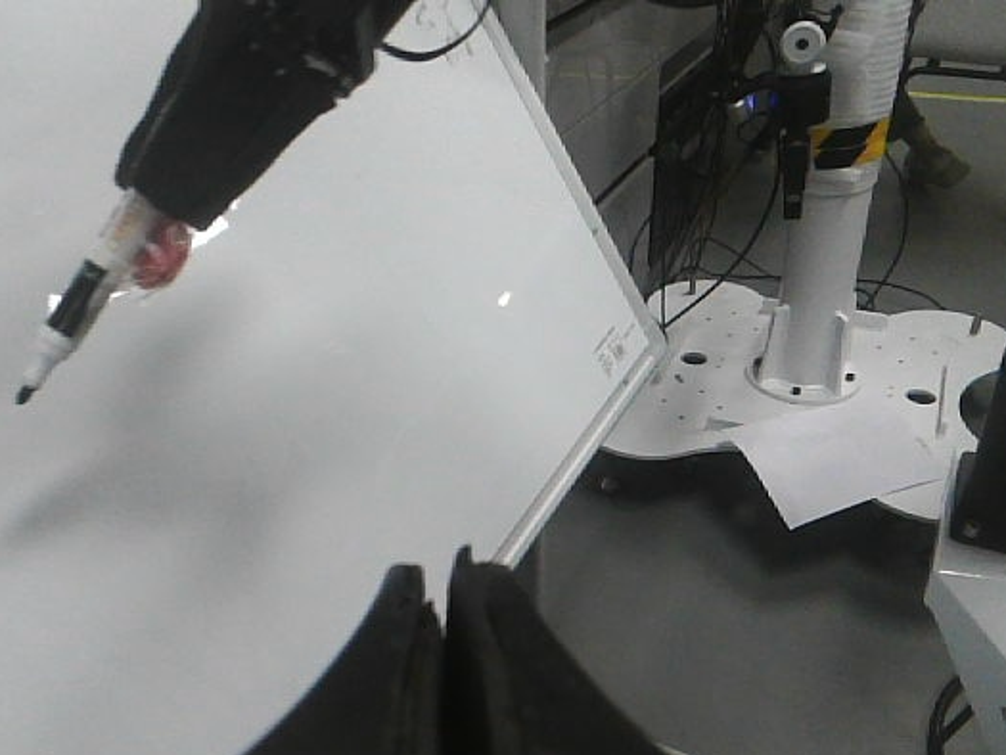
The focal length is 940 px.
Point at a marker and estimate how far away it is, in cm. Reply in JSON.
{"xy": [135, 219], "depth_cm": 33.7}
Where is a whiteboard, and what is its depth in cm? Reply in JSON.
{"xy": [100, 579], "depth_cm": 41.1}
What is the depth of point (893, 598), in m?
1.70
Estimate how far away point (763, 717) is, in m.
1.48
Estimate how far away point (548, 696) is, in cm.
8.9
